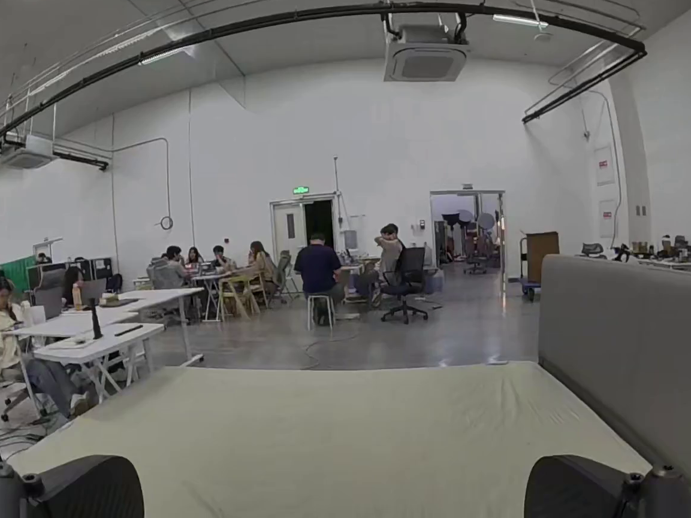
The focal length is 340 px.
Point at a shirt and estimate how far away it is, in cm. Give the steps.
Location: (319, 262)
Edges: (309, 245), (327, 291)
Apparent span = √((327 − 309)² + (291 − 245)²) = 49 px
Actual span ≈ 60.1 cm
Distance = focal length × actual span / apparent span = 340 × 60.1 / 49 = 417.0 cm
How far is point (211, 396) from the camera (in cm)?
137.5
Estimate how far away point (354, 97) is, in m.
6.818
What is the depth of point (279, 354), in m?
3.549
